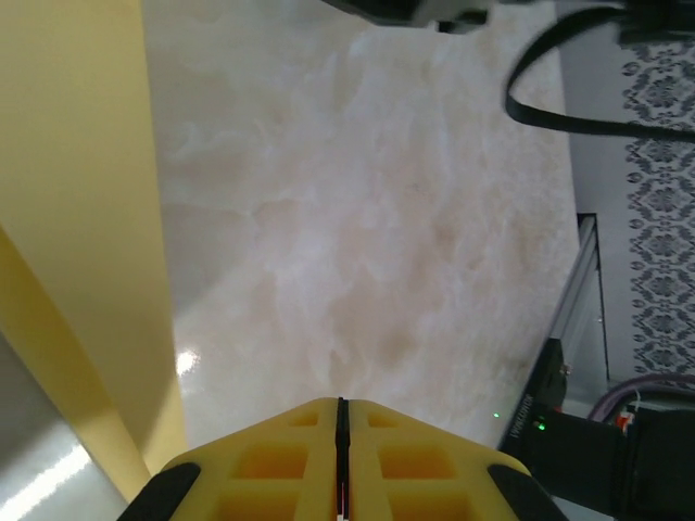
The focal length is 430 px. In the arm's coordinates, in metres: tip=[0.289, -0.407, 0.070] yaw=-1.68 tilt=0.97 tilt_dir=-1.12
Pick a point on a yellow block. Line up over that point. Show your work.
Yellow block: at (78, 176)
Where the gripper would land: (209, 378)
Gap right in the image ≈ -0.036 m
Gap up in the image ≈ 0.054 m
Image right, in the arm's axes = (cos(yaw), sin(yaw)) = (cos(-1.68), sin(-1.68)) = (-0.109, -0.994)
Image up, in the arm's axes = (-sin(yaw), cos(yaw)) = (0.994, -0.109)
Move = gap right × image right + gap up × image up = -0.036 × (-0.109, -0.994) + 0.054 × (0.994, -0.109) = (0.058, 0.030) m
New position = tip + move = (0.289, -0.407) + (0.058, 0.030) = (0.347, -0.377) m
Distance to move = √(0.058² + 0.030²) = 0.065 m
Already lined up (within 0.02 m)? 0.065 ≥ 0.02, so no
